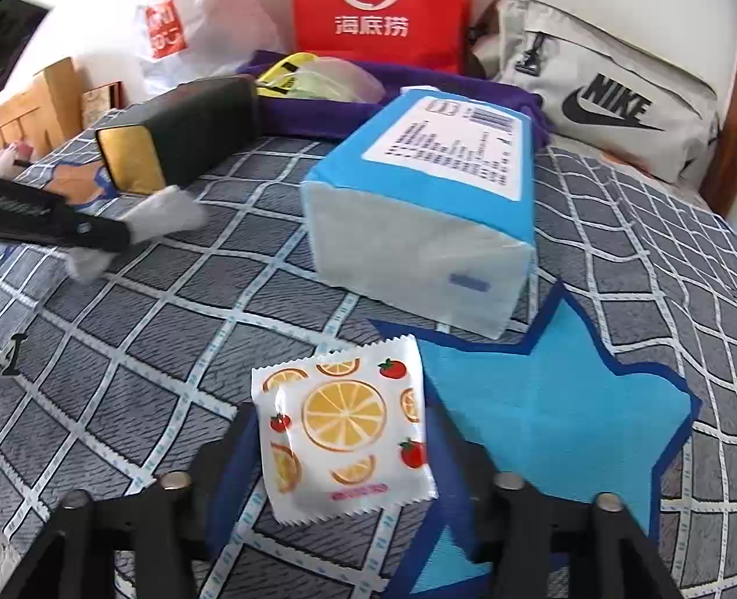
estimated depth of the spot at (510, 363) ... 13.7 cm
the spot at (123, 351) range from camera ... 13.2 cm
the spot at (522, 64) range from camera ... 34.0 cm
depth diff the spot at (647, 245) - the grey checked bedspread @ (149, 354) ... 7.3 cm
